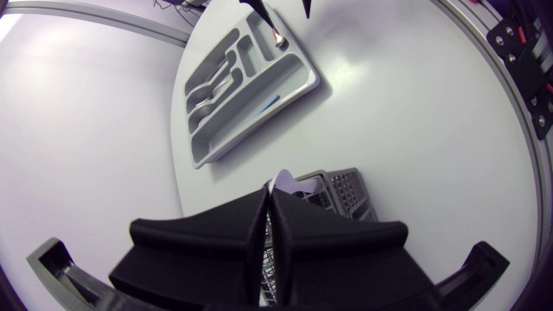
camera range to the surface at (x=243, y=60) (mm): 400
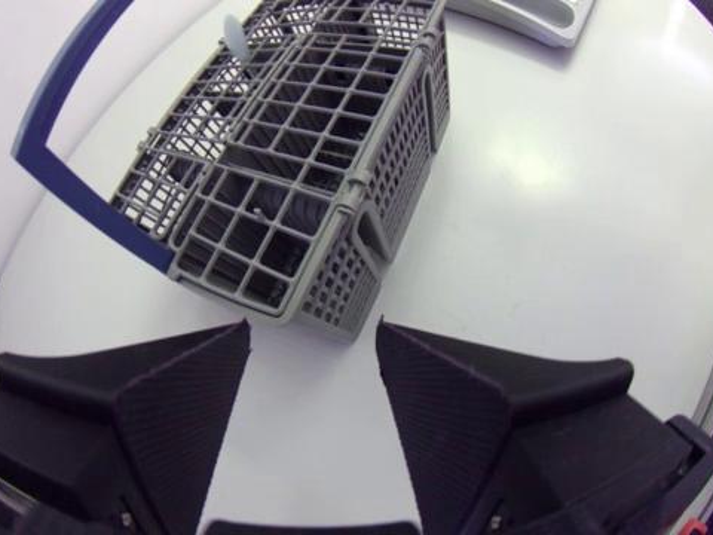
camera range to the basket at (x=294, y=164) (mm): 140
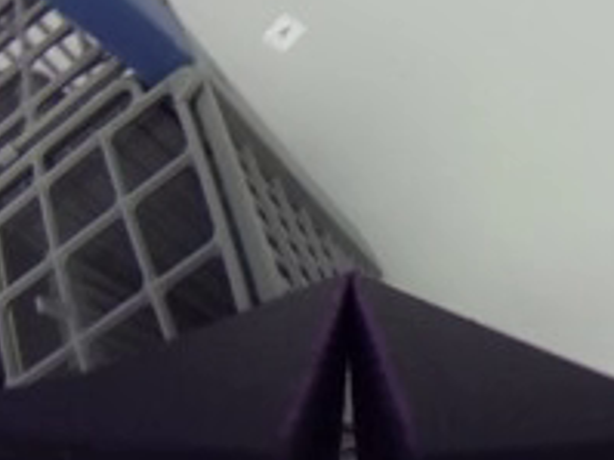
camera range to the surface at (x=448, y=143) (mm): 242
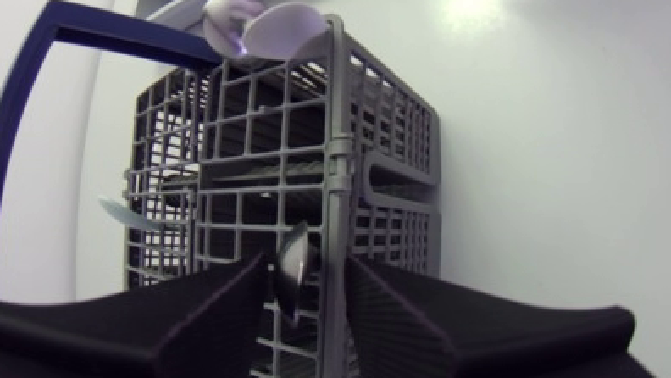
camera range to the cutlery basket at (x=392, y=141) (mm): 168
